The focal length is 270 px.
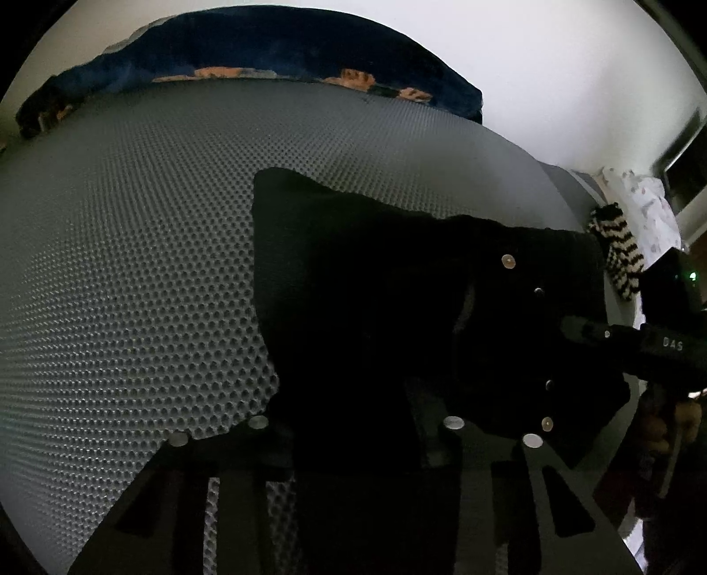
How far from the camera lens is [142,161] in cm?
15.6

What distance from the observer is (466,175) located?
0.281 m

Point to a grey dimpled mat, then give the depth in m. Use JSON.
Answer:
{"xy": [133, 266], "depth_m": 0.125}

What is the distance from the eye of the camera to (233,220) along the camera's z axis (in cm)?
15.9

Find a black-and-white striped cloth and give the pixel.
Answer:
[619, 252]

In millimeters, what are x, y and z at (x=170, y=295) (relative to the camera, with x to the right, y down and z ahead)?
(-102, -2, 127)

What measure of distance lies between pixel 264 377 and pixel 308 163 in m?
0.169

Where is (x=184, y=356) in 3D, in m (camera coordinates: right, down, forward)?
(-0.086, 0.029, 0.117)

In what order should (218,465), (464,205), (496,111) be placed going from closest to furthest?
(218,465)
(464,205)
(496,111)

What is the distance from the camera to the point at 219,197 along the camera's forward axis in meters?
0.163

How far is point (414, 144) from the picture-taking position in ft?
0.902

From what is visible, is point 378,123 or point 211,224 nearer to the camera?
point 211,224

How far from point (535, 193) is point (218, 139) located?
454 millimetres

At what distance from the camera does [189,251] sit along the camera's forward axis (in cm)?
14.2

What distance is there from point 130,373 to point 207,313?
0.185ft

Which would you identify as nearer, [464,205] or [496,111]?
[464,205]

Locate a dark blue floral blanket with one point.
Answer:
(265, 53)

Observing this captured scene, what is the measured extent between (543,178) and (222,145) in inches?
22.53

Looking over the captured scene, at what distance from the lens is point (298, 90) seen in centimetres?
26.6

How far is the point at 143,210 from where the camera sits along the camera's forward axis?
0.140m
